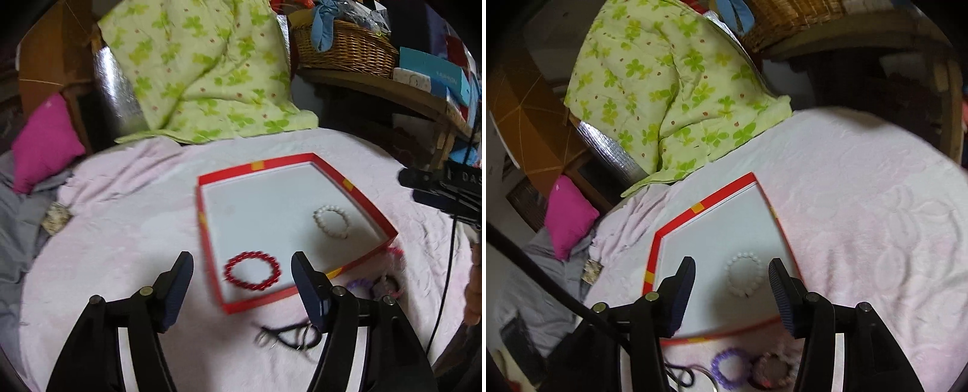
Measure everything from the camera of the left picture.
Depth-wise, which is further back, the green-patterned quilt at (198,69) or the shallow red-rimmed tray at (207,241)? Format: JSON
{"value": "green-patterned quilt"}

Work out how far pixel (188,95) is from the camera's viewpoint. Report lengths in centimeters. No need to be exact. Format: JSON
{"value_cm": 68}

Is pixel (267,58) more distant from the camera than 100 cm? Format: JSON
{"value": false}

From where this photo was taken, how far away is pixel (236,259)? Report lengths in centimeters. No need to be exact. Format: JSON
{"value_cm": 23}

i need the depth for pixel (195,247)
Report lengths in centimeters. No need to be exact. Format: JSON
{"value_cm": 27}

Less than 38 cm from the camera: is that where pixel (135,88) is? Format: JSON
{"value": false}

